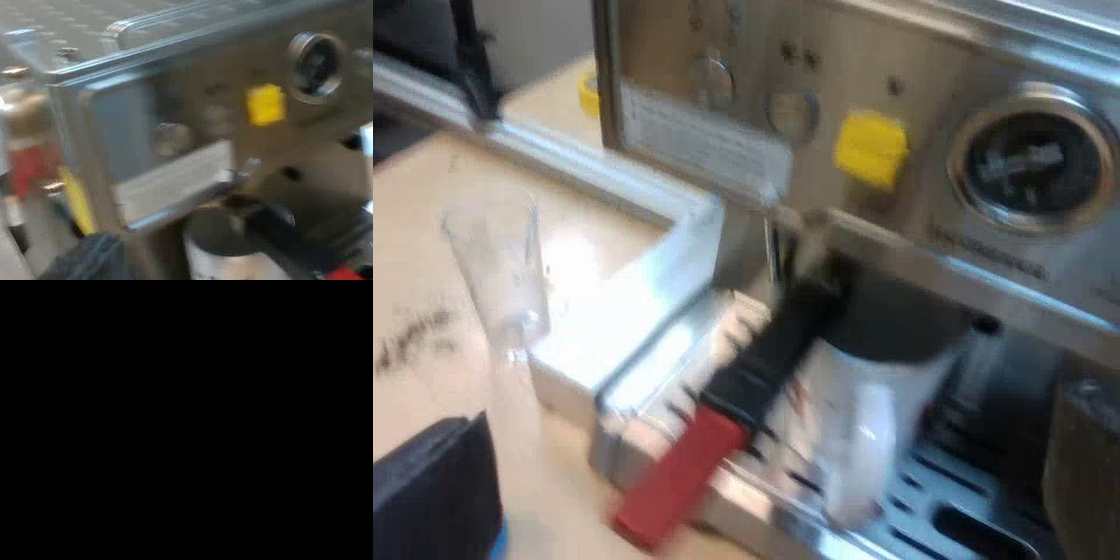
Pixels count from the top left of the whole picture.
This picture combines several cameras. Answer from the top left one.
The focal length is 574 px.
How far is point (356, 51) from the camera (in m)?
0.366
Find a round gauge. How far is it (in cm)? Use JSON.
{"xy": [316, 65], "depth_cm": 35.0}
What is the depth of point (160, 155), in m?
0.301
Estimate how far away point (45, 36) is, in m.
0.301
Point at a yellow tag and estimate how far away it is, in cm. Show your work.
Location: (266, 102)
Endpoints: (264, 83), (268, 124)
Apparent span = √((268 - 264)² + (124 - 83)²) = 41 px
Physical span ≈ 2.5 cm
Depth = focal length × physical span / apparent span = 574 × 2.5 / 41 = 35.0 cm
